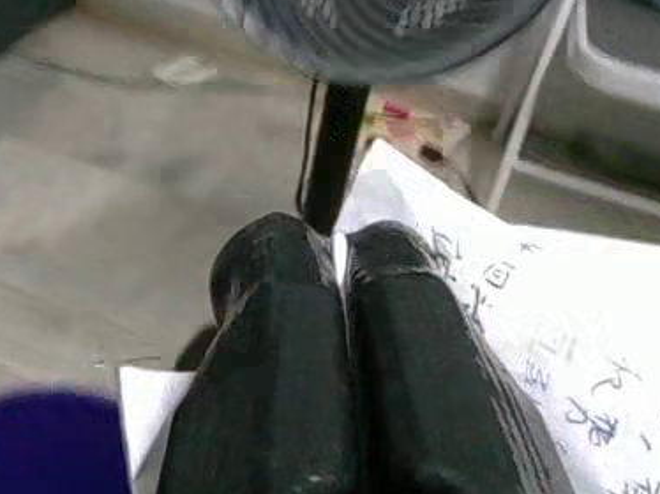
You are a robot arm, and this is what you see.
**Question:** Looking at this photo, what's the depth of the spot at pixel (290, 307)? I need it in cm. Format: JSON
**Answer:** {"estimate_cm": 6.9}

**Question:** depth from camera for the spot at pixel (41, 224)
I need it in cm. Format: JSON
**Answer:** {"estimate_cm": 103.2}

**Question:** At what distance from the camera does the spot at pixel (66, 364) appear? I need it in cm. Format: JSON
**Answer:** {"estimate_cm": 88.5}

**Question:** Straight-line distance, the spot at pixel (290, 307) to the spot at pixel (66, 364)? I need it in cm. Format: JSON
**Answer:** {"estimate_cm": 89.0}

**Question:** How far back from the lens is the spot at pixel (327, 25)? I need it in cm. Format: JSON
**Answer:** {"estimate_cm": 45.7}

